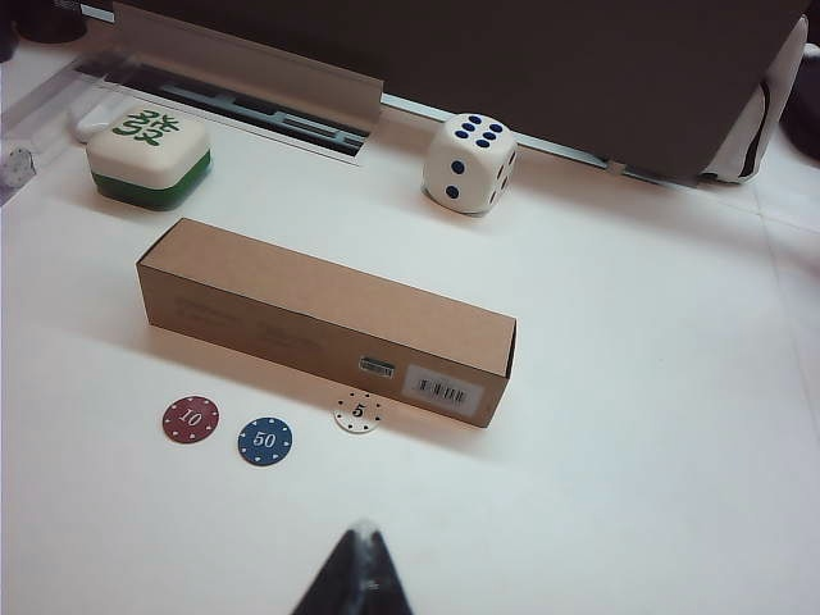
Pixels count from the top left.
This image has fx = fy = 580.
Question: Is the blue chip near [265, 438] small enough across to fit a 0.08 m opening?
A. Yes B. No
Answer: A. Yes

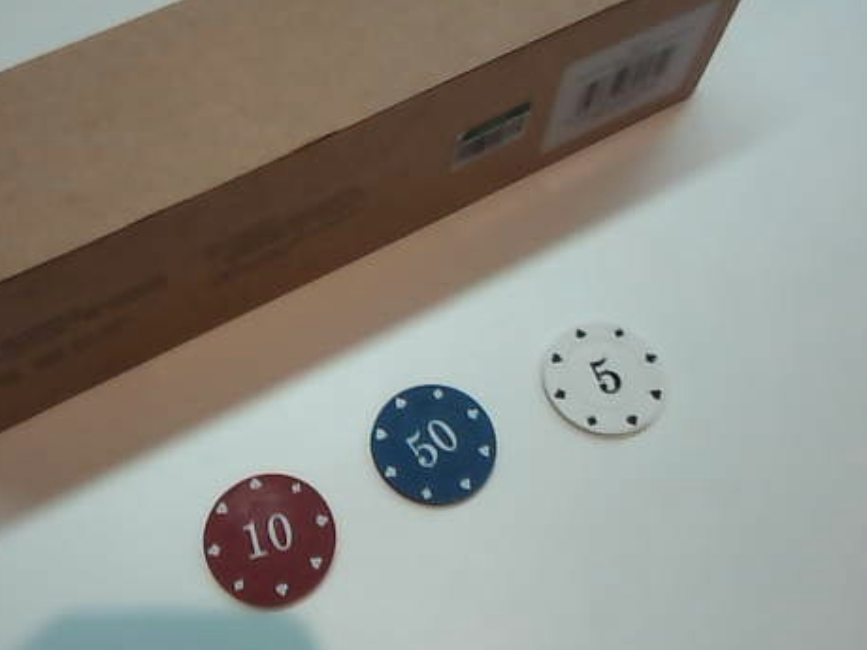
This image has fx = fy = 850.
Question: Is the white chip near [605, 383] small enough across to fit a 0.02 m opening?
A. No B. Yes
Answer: A. No

